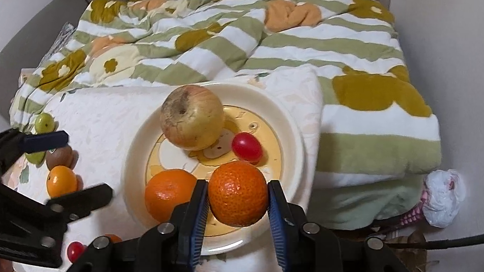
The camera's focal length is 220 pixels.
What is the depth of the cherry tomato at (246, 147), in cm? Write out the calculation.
Actual size ≈ 3.5 cm
Edge pixels: (234, 135), (259, 160)
Size in pixels = √((259 - 234)² + (160 - 135)²) = 35 px
Depth = focal length × actual size / size in pixels = 220 × 3.5 / 35 = 22.0 cm
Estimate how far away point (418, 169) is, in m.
0.300
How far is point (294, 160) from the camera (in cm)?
19.7
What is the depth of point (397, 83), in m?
0.346
